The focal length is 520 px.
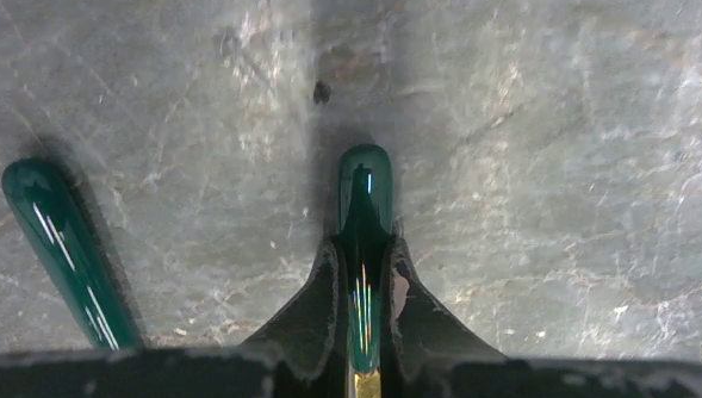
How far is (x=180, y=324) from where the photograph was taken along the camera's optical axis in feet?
0.571

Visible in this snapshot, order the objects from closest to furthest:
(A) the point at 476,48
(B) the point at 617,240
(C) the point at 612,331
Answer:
(A) the point at 476,48 → (B) the point at 617,240 → (C) the point at 612,331

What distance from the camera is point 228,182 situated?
14.1 centimetres

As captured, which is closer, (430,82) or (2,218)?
(430,82)

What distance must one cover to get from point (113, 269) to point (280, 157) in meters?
0.068

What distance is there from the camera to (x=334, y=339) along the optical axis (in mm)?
80

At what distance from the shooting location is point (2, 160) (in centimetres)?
14.1

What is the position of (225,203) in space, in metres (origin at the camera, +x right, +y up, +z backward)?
(-0.035, -0.001, -0.145)

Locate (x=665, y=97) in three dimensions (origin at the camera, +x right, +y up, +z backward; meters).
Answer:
(0.077, 0.025, -0.121)

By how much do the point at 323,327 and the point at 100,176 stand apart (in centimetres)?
9.0

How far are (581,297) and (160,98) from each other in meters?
0.136

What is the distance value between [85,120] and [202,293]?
0.207 ft

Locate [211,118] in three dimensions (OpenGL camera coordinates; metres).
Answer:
(-0.035, 0.020, -0.131)

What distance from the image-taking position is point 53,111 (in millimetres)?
132

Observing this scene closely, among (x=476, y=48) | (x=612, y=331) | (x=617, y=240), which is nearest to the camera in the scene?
(x=476, y=48)

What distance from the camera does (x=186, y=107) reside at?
0.129 meters

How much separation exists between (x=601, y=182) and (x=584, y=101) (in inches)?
1.01

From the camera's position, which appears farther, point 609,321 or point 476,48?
point 609,321

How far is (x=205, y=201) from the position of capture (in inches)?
5.72

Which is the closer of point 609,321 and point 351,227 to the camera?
point 351,227

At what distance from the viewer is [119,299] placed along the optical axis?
16.3 centimetres

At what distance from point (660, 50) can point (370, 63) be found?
6.8 cm

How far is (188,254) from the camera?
0.514 feet
